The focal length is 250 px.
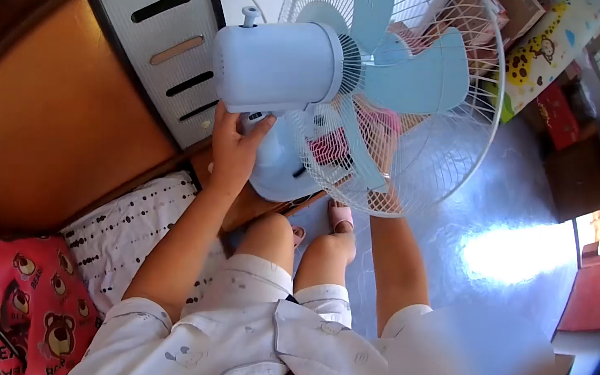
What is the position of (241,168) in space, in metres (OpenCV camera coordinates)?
(-0.078, -0.025, 0.335)

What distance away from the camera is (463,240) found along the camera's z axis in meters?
1.301

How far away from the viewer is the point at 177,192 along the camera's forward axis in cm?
60.8

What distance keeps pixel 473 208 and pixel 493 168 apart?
2.148 ft

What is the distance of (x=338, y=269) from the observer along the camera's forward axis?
0.627 metres

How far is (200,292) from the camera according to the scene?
563 mm

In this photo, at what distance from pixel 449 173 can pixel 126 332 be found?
164.2cm

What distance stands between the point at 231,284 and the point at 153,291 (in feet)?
0.728

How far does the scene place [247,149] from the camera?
0.334 m

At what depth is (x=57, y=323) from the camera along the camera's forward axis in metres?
0.286

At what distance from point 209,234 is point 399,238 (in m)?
0.300

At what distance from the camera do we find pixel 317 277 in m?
0.594

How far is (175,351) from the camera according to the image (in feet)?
0.641

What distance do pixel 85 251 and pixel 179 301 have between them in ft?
1.568

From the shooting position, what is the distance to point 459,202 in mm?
1444

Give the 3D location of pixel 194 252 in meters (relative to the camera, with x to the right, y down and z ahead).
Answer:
(-0.143, 0.092, 0.321)

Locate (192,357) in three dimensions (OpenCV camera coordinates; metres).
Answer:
(-0.097, 0.173, 0.194)
